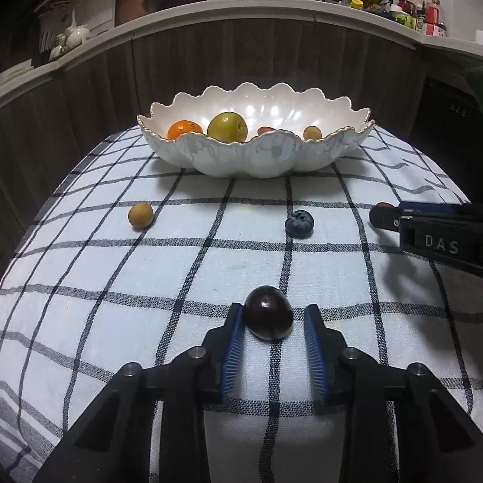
Q: Distance from the checked cloth at (91, 297) to the blueberry at (299, 222), in cm? Answer in JSON.
A: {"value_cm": 16.6}
Q: Can you tell me which is farther away, the tan longan or the dark grape? Answer in JSON.
A: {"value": "tan longan"}
Q: Before I pick it up, is the dark grape wider than 1 centimetre? Answer in JSON.
A: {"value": true}
Q: the depth at the white scalloped bowl, in cm? Answer in JSON.
A: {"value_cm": 16.2}
